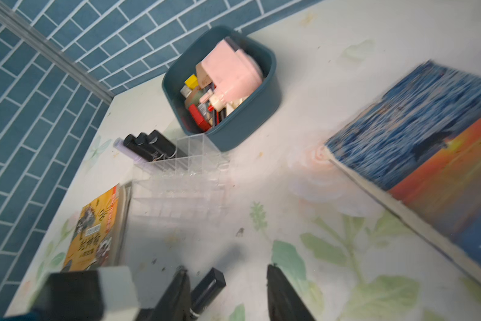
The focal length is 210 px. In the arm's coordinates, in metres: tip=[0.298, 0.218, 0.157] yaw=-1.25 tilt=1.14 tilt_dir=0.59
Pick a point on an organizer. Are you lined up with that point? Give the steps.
Organizer: at (180, 187)
Spot straight below the gripper: (301, 295)
Offset right in the image ≈ -0.170 m
Offset up in the image ≈ 0.149 m
Image right, in the arm's axes = (cos(yaw), sin(yaw)) = (cos(-1.25), sin(-1.25)) = (0.315, -0.949)
Image up, in the arm's axes = (-sin(yaw), cos(yaw)) = (0.949, 0.315)
Move = offset right × image right + offset up × image up = -0.170 × (0.315, -0.949) + 0.149 × (0.949, 0.315) = (0.088, 0.208) m
Target = tip + move = (0.298, 0.218) + (0.088, 0.208) = (0.386, 0.426) m
Distance to move = √(0.088² + 0.208²) = 0.226 m
Lined up (within 0.02 m)? 0.226 ≥ 0.02, so no
